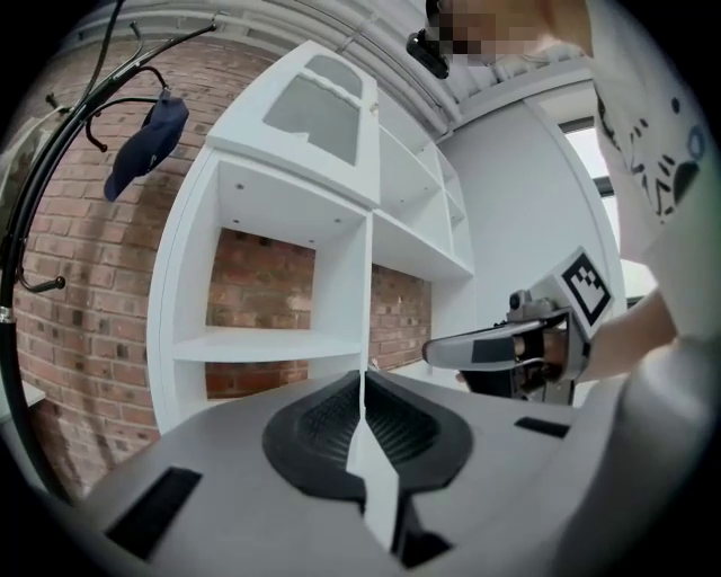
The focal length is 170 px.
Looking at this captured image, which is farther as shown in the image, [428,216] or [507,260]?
[507,260]

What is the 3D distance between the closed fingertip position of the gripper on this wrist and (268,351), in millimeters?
144

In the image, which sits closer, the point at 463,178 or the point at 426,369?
the point at 426,369

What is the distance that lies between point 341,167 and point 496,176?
1.340m

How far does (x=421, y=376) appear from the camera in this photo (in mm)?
773

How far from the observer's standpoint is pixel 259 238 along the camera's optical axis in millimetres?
456

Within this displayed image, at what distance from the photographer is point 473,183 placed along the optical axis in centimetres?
103.5

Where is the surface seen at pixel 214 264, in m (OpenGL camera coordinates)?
(-0.390, 0.065, -0.373)

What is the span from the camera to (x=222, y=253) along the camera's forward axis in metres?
0.387

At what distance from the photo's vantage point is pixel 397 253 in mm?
542

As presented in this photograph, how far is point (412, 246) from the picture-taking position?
482 mm

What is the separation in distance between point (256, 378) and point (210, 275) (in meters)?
0.313

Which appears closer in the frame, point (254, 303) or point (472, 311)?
point (254, 303)

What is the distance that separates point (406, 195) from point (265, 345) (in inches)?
30.28

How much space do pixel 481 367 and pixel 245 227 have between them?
47.6 centimetres

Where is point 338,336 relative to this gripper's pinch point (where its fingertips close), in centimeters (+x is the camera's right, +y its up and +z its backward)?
(-5.2, -4.4, -22.7)

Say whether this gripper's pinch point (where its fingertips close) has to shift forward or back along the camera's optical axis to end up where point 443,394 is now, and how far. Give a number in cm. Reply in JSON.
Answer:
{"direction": "back", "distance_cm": 4.4}

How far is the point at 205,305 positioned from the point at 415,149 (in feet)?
3.486

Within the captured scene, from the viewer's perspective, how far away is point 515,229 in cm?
81.6

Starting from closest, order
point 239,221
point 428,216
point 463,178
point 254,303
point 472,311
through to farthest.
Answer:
point 239,221
point 254,303
point 428,216
point 472,311
point 463,178

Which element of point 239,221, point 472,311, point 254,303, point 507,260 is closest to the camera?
point 239,221

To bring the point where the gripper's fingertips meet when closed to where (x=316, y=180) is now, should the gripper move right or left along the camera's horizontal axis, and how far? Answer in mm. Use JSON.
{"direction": "left", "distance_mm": 78}

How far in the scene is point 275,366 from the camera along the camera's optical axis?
45.7cm

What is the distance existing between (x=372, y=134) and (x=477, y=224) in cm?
105.0

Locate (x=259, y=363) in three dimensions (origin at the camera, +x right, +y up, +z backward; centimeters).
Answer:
(-29.2, -21.8, -43.0)

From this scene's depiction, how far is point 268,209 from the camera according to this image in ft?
0.919

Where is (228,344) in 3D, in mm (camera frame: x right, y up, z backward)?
(-168, -71, -179)
